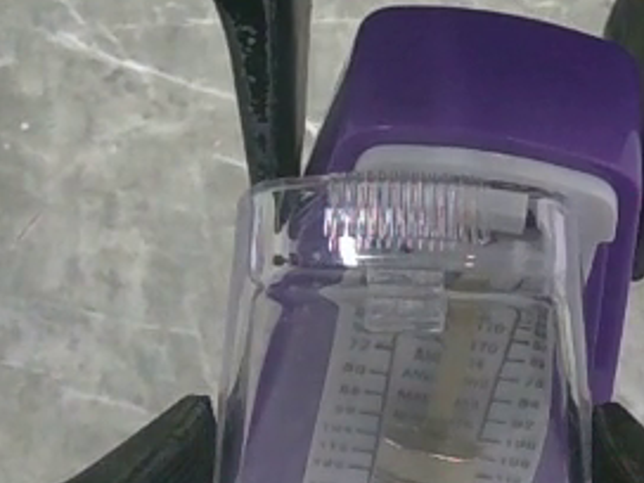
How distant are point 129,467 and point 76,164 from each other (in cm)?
27.2

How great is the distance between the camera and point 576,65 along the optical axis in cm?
13.2

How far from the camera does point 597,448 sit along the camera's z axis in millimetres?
132

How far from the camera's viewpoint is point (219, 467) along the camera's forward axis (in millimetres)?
148

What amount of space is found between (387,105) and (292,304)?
0.096ft

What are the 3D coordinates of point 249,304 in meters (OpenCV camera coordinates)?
(-0.009, 0.008, 0.139)

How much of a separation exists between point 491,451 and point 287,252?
0.042 m

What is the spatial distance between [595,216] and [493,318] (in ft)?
0.062

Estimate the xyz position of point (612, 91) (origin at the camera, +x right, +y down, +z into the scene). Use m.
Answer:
(0.037, -0.019, 0.130)

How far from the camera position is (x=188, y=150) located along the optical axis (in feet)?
1.258

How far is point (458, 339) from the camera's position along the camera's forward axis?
5.31 inches

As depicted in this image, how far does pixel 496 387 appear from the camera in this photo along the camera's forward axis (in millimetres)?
139

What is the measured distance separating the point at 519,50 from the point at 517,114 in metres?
0.011

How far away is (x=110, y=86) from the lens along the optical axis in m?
0.401

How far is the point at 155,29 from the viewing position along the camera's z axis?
16.57 inches

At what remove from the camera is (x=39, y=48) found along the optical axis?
41.0 centimetres

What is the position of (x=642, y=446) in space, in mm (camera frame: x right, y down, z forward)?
(39, 25, 120)

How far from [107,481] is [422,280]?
4.5 centimetres
